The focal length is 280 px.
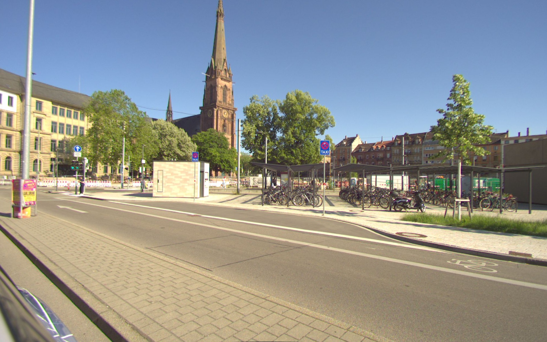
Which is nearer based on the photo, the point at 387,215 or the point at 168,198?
the point at 387,215

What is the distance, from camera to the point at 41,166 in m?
65.8

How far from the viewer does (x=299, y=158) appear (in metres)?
57.3

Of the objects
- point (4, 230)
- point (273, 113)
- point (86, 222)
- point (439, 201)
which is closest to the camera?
point (4, 230)

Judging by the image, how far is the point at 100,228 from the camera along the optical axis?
8333mm

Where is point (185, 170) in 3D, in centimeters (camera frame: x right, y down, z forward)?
(-653, -1, 2215)

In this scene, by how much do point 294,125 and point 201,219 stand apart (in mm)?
50485

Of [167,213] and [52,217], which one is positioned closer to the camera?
[52,217]

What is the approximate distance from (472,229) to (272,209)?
8.51 m

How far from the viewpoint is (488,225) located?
389 inches

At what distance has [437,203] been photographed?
63.7ft

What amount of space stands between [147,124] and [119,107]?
6.58 m

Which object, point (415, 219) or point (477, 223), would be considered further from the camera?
point (415, 219)

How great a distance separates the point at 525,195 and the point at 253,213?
22.1 m

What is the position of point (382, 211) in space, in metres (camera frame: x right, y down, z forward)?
(6.21, 2.23, 15.53)

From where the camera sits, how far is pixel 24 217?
31.0 feet

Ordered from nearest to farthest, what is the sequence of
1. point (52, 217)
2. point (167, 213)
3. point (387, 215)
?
point (52, 217) → point (167, 213) → point (387, 215)

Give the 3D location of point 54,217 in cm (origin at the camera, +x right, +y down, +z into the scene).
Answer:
(-744, 161, 987)

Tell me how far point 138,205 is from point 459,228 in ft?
52.0

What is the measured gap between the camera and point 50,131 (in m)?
67.7

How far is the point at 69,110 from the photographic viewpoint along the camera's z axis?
72.9m

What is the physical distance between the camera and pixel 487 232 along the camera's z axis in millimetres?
8821

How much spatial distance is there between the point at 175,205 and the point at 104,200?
692 centimetres
